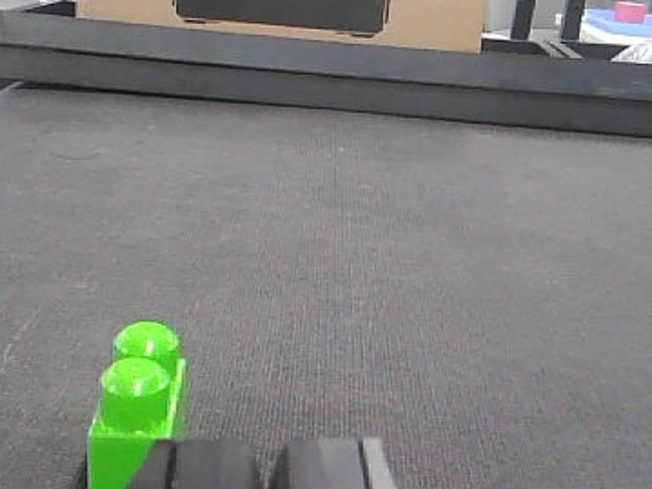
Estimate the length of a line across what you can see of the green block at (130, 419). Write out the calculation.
Physical span ≈ 3.4 cm
Edges: (97, 414), (180, 428)
Span in the image = sqrt((180 - 97)^2 + (428 - 414)^2) = 84 px
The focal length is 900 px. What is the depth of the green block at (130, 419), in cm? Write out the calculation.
Depth = focal length * physical span / span in the image = 900 * 3.4 / 84 = 36.4 cm
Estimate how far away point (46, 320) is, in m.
0.496
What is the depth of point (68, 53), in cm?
102.4
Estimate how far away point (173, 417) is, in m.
0.355
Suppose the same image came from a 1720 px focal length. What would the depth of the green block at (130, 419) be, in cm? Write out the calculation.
Depth = focal length * physical span / span in the image = 1720 * 3.4 / 84 = 69.6 cm
